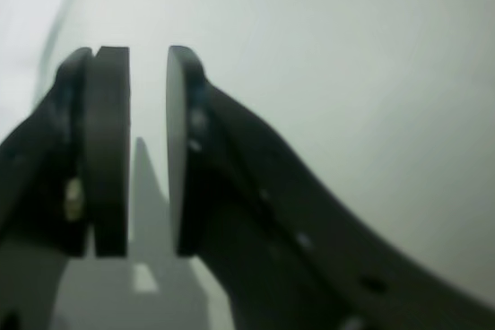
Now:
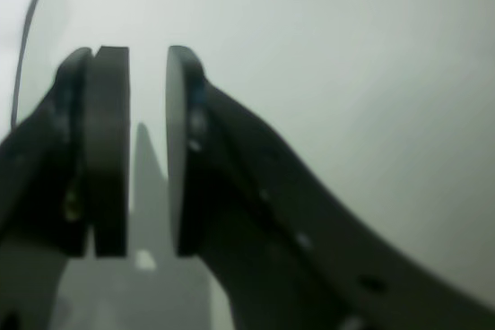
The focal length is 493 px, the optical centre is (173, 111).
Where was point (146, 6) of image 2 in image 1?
[162, 34]
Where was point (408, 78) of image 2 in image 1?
[411, 103]
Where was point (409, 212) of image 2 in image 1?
[413, 232]
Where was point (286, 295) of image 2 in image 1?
on the gripper
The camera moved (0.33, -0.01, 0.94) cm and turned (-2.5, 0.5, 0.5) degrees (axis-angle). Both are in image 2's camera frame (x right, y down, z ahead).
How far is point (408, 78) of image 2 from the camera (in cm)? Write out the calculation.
In image 1: (411, 103)
Lens distortion: small
With the camera's turn undone = (411, 103) rotated by (2.5, -0.5, -0.5) degrees = (406, 79)
Parallax in x = 406 − 408 = -2 px, too small to triangulate
Estimated depth ≈ 19.6 cm
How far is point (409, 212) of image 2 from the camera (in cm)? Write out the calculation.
In image 1: (413, 232)
Lens distortion: small
With the camera's turn undone = (413, 232) rotated by (2.5, -0.5, -0.5) degrees = (406, 207)
Parallax in y = 207 − 212 = -5 px, too small to triangulate
Estimated depth ≈ 19.8 cm
